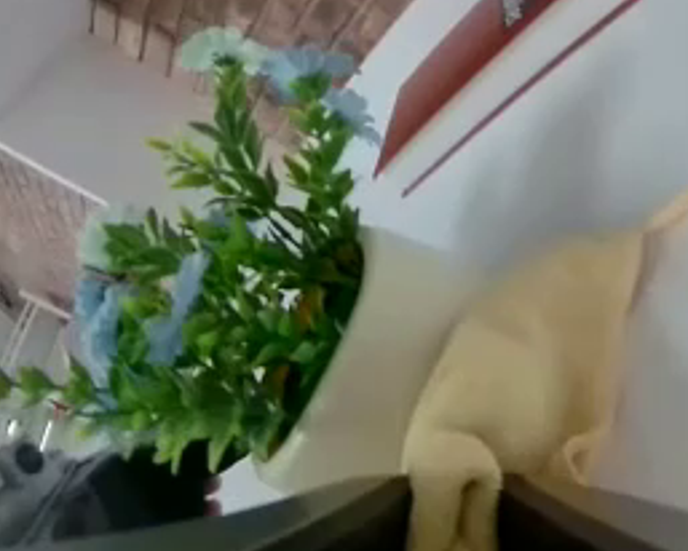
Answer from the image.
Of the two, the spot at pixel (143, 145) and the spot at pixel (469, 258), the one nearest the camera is the spot at pixel (469, 258).
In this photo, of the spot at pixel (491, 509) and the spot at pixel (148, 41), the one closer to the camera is the spot at pixel (491, 509).
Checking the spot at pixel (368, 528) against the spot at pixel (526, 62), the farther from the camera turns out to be the spot at pixel (526, 62).
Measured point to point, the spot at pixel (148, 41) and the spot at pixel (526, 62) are 706 millimetres apart.
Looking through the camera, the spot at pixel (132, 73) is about 625 millimetres away.
